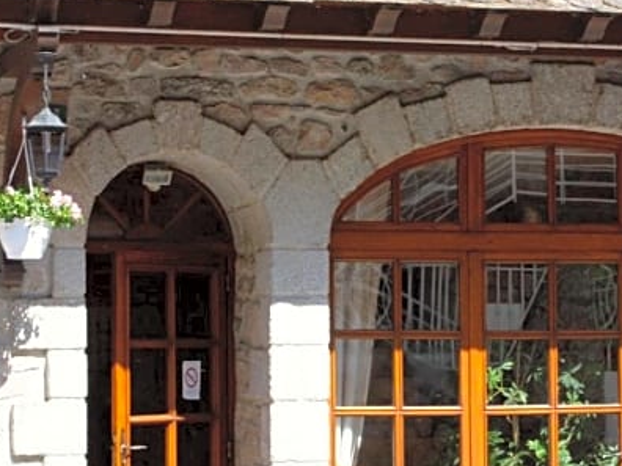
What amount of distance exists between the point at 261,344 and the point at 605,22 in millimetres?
2320

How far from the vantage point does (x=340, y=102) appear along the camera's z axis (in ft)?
32.7

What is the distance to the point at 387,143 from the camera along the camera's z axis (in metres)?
9.98

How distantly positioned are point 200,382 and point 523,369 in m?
1.70

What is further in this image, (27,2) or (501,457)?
(501,457)

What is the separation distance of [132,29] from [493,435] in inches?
117

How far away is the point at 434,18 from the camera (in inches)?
372

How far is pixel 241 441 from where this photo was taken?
404 inches

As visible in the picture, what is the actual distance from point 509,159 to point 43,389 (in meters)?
2.76

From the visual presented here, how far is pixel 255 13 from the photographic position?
9239 mm

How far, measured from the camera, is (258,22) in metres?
9.26

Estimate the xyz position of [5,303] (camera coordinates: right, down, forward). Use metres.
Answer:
(-1.45, 0.34, 9.48)

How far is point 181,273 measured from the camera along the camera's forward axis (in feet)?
33.8

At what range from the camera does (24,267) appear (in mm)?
9418

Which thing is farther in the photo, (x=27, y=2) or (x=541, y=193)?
(x=541, y=193)

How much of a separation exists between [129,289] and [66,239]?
0.69 meters

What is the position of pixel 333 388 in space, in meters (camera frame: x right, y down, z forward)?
(0.12, 0.80, 10.22)

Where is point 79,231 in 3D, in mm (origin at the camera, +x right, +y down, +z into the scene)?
(-1104, -6, 9535)

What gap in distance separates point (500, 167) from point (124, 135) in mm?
2073

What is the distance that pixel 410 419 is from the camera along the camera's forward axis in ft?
33.8
